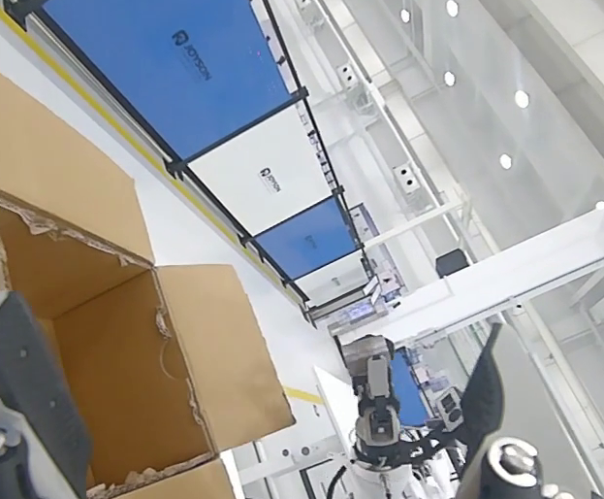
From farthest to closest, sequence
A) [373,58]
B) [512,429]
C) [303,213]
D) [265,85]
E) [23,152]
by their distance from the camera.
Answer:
[373,58], [303,213], [265,85], [23,152], [512,429]

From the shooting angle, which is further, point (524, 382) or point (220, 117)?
point (220, 117)

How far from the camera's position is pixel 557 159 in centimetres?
548.1

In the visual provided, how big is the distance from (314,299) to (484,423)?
596.3 centimetres

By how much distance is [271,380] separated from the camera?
1.849 ft

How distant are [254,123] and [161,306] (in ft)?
10.36

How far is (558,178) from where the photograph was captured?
5.51 meters

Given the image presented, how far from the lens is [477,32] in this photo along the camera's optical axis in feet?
19.44

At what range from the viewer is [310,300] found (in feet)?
19.82

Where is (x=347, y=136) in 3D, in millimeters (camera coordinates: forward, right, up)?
(7088, 658, 1634)

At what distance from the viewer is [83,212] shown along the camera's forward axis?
1.422 feet

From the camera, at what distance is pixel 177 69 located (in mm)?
2893

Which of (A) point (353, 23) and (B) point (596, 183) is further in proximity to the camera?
(A) point (353, 23)

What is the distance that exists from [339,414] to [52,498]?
1897mm

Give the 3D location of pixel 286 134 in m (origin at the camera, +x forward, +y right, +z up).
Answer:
(3.691, -0.121, 0.877)

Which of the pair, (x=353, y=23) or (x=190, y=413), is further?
(x=353, y=23)

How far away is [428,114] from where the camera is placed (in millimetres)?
7093

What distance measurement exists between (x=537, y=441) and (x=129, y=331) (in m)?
0.49

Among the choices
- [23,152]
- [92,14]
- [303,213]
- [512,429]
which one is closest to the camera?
[512,429]

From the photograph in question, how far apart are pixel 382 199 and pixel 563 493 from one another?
274.62 inches

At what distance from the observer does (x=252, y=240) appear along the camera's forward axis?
463.6 centimetres

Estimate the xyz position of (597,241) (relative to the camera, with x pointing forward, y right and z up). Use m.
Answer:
(4.844, 2.942, 0.074)

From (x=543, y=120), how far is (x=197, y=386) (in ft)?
19.53
